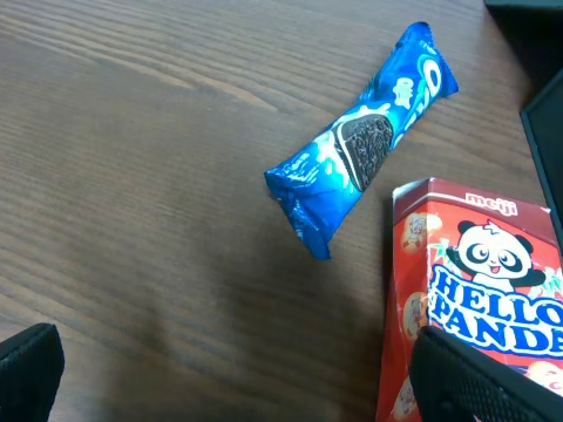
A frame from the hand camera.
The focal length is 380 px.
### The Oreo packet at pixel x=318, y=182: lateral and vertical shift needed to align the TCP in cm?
Needs 4.1 cm right and 0.4 cm up to point at the Oreo packet at pixel x=318, y=182.

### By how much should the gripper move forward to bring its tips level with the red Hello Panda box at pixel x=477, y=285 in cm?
5.7 cm more.

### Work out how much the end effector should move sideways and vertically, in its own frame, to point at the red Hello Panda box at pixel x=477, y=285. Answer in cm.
The sideways and vertical offset from the gripper's axis to the red Hello Panda box at pixel x=477, y=285 is 10.2 cm right and 2.4 cm down.

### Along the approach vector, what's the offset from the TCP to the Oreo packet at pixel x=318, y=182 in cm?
The Oreo packet at pixel x=318, y=182 is 10.1 cm ahead.

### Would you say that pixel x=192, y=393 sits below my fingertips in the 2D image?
Yep.

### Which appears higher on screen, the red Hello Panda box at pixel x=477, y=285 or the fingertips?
The red Hello Panda box at pixel x=477, y=285 is higher in the image.

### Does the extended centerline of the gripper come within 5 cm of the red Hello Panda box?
Nope

